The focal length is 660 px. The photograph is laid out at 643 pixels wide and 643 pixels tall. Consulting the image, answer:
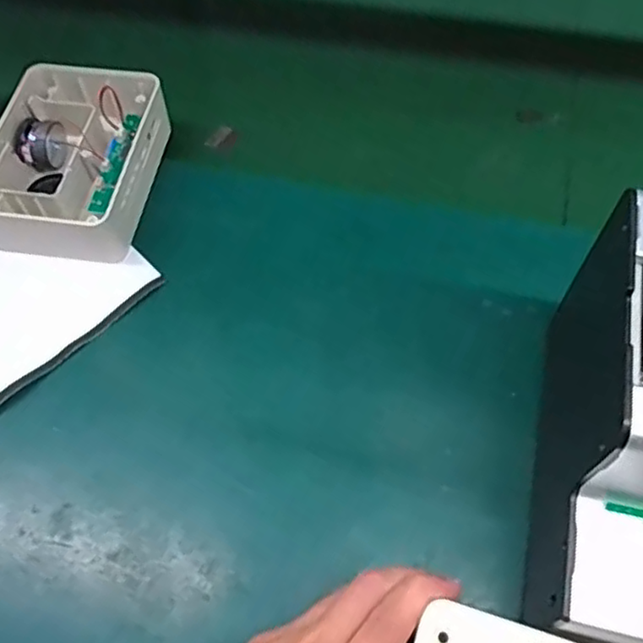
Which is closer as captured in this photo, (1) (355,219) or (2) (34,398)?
(2) (34,398)

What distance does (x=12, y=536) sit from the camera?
37.9 centimetres

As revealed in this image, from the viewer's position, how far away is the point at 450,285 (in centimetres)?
44.8

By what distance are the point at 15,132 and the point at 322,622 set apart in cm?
38.7

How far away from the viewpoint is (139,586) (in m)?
0.365

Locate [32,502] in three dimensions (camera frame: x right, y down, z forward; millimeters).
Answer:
(-168, 105, 388)

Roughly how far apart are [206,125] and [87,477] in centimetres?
29.9

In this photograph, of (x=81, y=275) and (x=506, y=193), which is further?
(x=81, y=275)

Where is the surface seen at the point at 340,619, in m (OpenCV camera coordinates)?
(0.008, 0.134, 0.304)

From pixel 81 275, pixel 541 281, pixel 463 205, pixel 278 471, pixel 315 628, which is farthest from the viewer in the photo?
pixel 81 275

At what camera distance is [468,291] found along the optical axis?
17.56 inches

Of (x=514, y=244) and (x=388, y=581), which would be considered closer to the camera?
(x=388, y=581)

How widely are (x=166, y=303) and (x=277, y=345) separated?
0.082 metres

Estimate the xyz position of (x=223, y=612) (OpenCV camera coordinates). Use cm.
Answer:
(-5.2, 15.4, 35.8)

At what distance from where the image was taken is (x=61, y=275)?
605 millimetres

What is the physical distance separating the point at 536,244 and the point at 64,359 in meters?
0.331

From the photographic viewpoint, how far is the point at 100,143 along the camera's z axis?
49.6cm

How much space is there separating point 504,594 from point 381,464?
93 mm

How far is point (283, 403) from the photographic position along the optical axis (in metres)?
0.404

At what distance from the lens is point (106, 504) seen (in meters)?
0.386

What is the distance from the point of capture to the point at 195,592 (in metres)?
0.363

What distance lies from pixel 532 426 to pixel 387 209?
19.0 centimetres

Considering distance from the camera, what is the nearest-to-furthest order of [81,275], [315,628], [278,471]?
1. [315,628]
2. [278,471]
3. [81,275]
